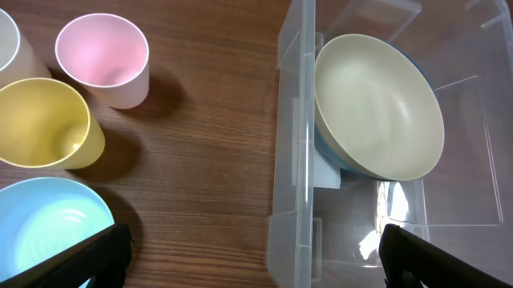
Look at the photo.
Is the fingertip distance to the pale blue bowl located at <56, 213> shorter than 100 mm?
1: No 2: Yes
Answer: 1: No
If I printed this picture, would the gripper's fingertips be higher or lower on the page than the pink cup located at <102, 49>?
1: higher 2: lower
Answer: 2: lower
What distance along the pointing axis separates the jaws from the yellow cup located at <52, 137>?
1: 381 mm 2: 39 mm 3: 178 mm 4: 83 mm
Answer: 3: 178 mm
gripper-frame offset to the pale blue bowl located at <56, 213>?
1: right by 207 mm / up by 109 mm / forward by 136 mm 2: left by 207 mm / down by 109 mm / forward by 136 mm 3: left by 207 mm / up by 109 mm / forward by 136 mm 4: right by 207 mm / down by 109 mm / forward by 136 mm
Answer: 2: left by 207 mm / down by 109 mm / forward by 136 mm
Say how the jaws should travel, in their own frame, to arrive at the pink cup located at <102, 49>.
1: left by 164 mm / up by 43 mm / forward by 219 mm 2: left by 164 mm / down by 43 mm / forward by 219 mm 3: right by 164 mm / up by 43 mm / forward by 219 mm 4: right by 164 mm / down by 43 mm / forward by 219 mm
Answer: 1: left by 164 mm / up by 43 mm / forward by 219 mm
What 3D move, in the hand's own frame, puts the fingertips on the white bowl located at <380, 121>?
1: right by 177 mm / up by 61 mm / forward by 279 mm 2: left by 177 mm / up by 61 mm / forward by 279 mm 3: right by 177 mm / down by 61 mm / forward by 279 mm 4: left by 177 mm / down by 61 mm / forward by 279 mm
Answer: 3: right by 177 mm / down by 61 mm / forward by 279 mm
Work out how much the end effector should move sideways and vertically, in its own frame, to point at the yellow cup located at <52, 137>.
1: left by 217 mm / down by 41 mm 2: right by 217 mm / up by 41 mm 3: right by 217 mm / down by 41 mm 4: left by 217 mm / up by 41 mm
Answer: 1: left by 217 mm / down by 41 mm
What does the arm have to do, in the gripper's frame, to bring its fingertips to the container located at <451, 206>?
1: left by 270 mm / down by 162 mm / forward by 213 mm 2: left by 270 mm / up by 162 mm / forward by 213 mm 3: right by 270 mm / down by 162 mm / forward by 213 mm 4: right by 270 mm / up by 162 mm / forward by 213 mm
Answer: 3: right by 270 mm / down by 162 mm / forward by 213 mm
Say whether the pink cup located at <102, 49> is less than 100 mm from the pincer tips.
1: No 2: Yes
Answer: 1: No
